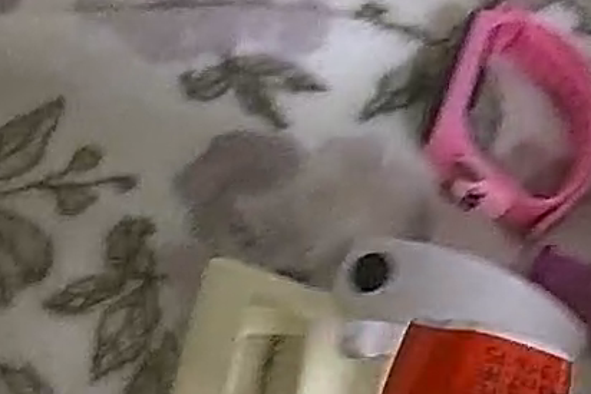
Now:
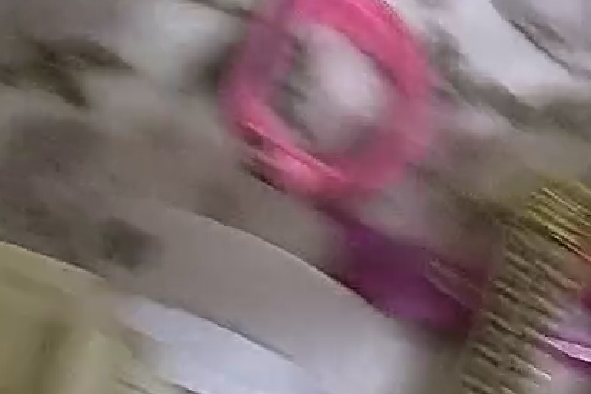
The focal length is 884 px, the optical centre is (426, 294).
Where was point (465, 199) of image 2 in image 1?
out of view
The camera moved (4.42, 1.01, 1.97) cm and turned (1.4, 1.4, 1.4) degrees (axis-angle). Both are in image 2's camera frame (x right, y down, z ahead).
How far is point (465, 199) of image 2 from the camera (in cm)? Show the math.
Same point in image 1: out of view, so can't triangulate
Estimated depth: about 23.6 cm
